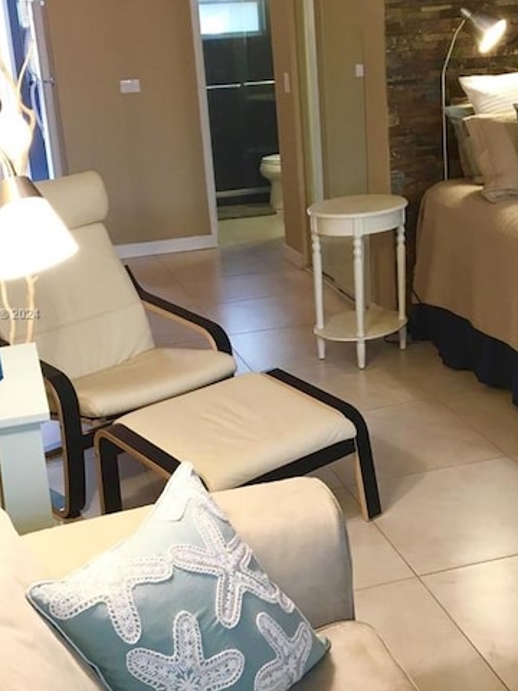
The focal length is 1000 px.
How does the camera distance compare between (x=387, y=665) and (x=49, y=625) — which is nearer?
(x=49, y=625)

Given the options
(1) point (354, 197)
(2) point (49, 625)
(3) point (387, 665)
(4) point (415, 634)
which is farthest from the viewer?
(1) point (354, 197)

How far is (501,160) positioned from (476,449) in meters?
1.24

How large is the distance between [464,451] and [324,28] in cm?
278

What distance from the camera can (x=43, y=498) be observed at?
7.81ft

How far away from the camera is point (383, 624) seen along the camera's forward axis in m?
2.55

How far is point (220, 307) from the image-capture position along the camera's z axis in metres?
5.47

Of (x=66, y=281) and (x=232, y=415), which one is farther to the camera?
(x=66, y=281)

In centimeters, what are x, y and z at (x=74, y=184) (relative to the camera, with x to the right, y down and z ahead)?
(-67, -59, 365)

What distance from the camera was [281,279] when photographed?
5941 millimetres

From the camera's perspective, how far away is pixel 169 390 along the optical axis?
130 inches

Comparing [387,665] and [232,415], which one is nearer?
[387,665]

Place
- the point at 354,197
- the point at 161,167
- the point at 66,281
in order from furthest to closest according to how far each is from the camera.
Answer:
the point at 161,167 > the point at 354,197 > the point at 66,281

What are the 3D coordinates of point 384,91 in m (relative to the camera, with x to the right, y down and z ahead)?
(0.56, -1.14, 4.40)

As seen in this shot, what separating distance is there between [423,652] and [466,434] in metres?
1.34

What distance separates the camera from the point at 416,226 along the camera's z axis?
15.1 ft

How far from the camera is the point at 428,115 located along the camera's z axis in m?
4.46

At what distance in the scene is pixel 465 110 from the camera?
4364mm

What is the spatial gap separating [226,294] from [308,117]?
112 centimetres

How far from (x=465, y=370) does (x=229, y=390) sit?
4.92ft

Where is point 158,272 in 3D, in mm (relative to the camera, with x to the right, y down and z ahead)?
(-633, -464, 6356)

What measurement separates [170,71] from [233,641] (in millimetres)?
5504

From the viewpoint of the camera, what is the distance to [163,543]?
5.21 ft
